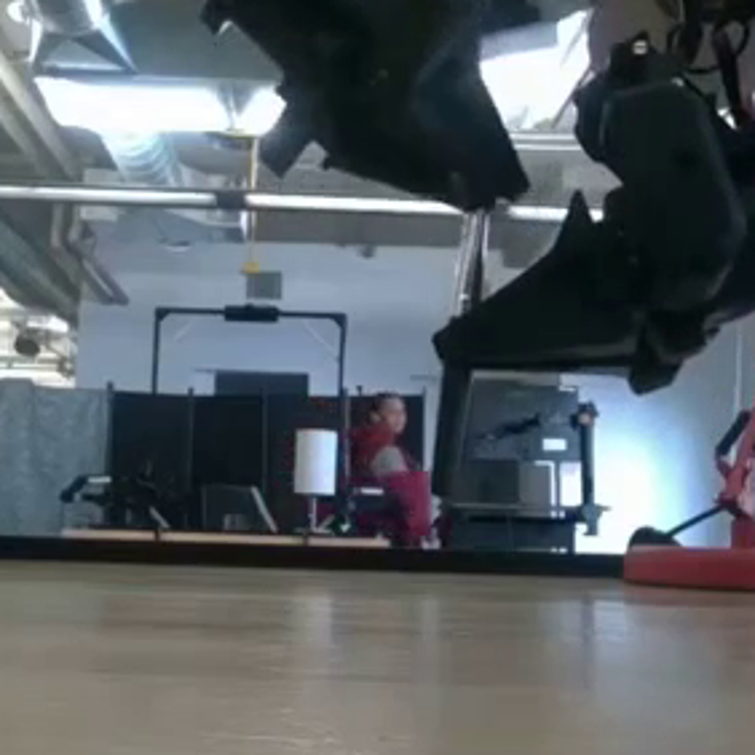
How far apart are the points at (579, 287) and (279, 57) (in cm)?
15.0
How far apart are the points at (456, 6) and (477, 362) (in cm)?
13.8
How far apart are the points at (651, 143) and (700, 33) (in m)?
0.083
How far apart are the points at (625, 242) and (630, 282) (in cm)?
1.4
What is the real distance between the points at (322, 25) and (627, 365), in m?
0.179
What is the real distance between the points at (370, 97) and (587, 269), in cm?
13.1
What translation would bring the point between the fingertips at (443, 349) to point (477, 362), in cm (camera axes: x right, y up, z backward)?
1.4, -0.6, 0.0
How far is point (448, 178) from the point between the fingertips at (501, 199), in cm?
2.6
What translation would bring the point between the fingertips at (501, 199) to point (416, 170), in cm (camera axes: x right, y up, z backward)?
-3.7, 1.4, -0.3
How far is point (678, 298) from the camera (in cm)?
26.8
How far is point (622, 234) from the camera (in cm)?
30.5
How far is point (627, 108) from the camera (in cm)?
25.8
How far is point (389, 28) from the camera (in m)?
0.287
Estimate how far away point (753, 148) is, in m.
0.318
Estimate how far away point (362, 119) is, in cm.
38.3
